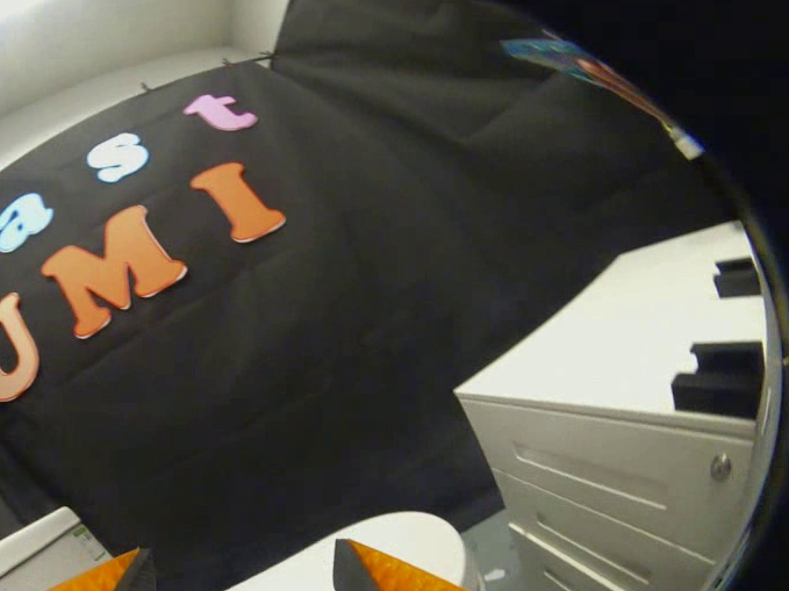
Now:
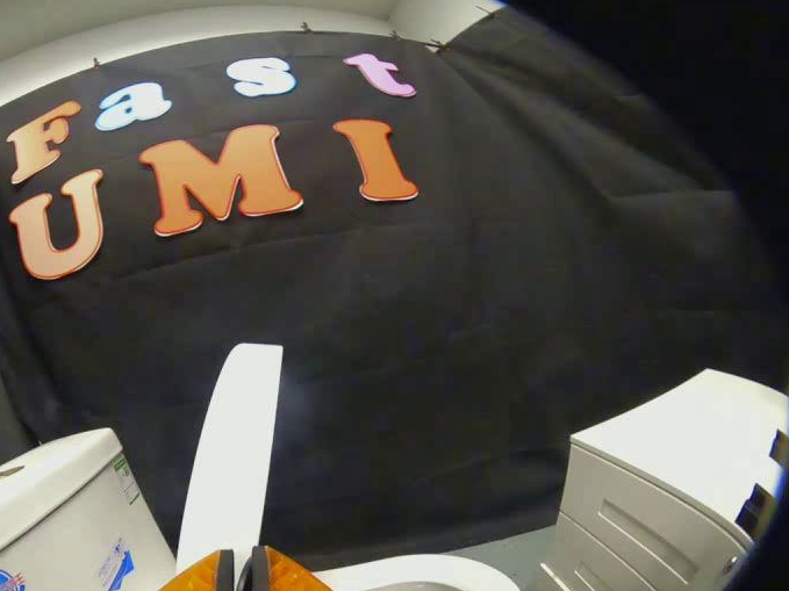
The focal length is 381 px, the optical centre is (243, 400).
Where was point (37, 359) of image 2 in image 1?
[26, 465]
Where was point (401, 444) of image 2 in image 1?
[364, 451]
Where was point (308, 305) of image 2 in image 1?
[224, 359]
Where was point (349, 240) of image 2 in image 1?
[235, 289]
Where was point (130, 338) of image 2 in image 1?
[92, 428]
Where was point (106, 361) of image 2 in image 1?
[80, 453]
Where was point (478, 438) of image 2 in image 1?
[438, 421]
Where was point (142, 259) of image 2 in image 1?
[75, 363]
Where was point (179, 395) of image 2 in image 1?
[150, 465]
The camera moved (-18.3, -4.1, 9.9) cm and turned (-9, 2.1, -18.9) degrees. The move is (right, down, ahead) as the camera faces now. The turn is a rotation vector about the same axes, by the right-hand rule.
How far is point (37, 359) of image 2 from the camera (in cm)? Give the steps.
In image 1: (26, 465)
Lens distortion: too large to triangulate
Depth by eye ≈ 103.3 cm
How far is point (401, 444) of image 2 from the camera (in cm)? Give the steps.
In image 1: (364, 451)
Lens distortion: too large to triangulate
Depth by eye ≈ 102.8 cm
